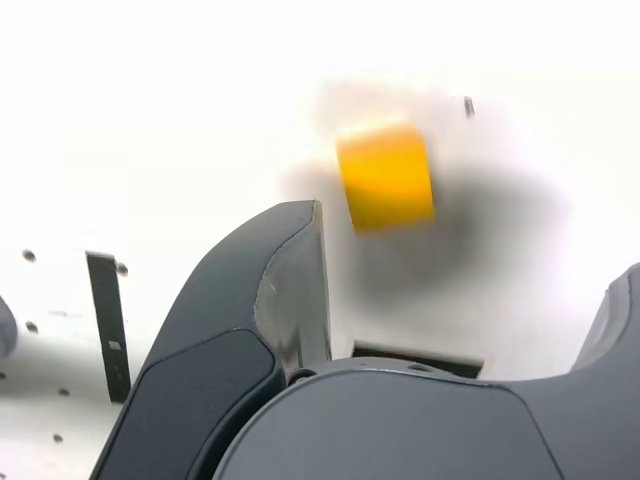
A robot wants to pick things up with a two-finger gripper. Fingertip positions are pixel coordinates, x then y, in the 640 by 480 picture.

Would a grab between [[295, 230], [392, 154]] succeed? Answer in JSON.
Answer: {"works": false, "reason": "finger_hits_object"}

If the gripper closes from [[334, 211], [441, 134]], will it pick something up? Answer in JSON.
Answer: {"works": true}

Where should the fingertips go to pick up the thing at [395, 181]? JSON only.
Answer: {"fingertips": [[325, 183], [441, 159]]}

